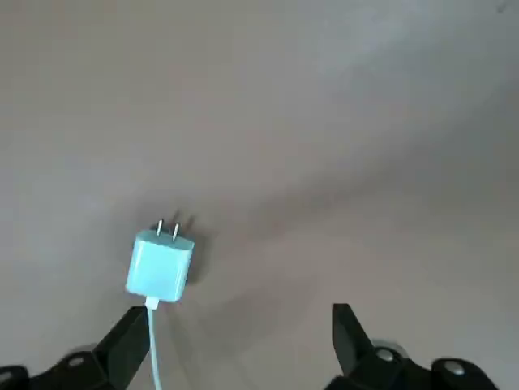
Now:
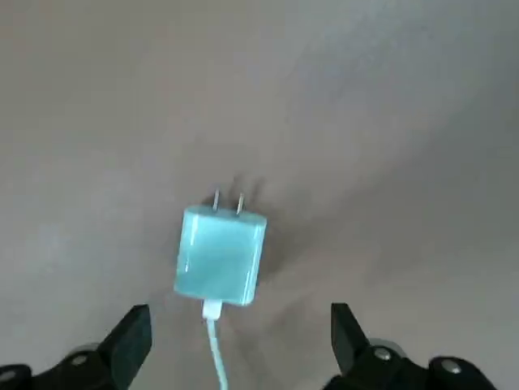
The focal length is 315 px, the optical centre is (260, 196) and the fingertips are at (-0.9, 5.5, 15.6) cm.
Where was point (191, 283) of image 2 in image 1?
[138, 285]
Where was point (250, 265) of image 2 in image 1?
[178, 276]
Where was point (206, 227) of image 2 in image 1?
[149, 250]
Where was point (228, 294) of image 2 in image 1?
[163, 294]
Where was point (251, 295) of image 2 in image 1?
[180, 295]
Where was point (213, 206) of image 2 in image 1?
[157, 233]
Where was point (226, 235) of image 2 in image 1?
[163, 256]
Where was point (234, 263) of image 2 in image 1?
[167, 275]
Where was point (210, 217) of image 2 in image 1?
[152, 243]
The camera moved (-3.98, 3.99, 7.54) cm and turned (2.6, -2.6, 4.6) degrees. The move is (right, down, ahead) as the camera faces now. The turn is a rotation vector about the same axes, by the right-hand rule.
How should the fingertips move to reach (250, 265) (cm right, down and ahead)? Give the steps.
Same point in image 1: (178, 276)
Lens distortion: small
Without the rotation = (178, 276) rotated by (-2.6, 2.6, -4.6) degrees = (199, 296)
Disparity in x = 199 - 250 = -51 px
Pixels from centre = 199 - 260 = -61 px
Depth = (focal length × move right - pixels from centre × move ahead) / disparity = (315 × (-3.98) - (-61) × 7.54) / (-51) = (-1253.7 - (-459.94)) / (-51) = -793.76 / (-51) = 15.6 cm
Right of the camera = (x - centre x) × depth / focal length = (250 - 260) × 15.6 / 315 = -0.5 cm
Down from the camera = (y - centre y) × depth / focal length = (265 - 196) × 15.6 / 315 = 3.4 cm
Offset = (right, down, depth) - fingertips = (-0.5, 3.4, 15.6) - (-0.9, 5.5, 15.6) = (0.4, -2.1, 0.0) cm
Would closing now pinch that exact spot? no
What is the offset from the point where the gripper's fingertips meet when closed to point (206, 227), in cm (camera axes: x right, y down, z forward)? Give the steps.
Same point in image 1: (149, 250)
Lens distortion: small
Without the rotation = (149, 250) rotated by (-2.6, 2.6, -4.6) degrees = (169, 272)
Disparity in y = 272 - 227 = 45 px
Pixels from centre = 272 - 196 = 76 px
Depth = (focal length × move down - pixels from centre × move ahead) / disparity = (315 × 3.99 - 76 × 7.54) / 45 = (1256.85 - 573.04) / 45 = 683.81 / 45 = 15.2 cm
Right of the camera = (x - centre x) × depth / focal length = (206 - 260) × 15.2 / 315 = -2.6 cm
Down from the camera = (y - centre y) × depth / focal length = (227 - 196) × 15.2 / 315 = 1.5 cm
Offset = (right, down, depth) - fingertips = (-2.6, 1.5, 15.2) - (-0.9, 5.5, 15.6) = (-1.7, -4.0, -0.4) cm
Would closing now pinch that exact spot? no
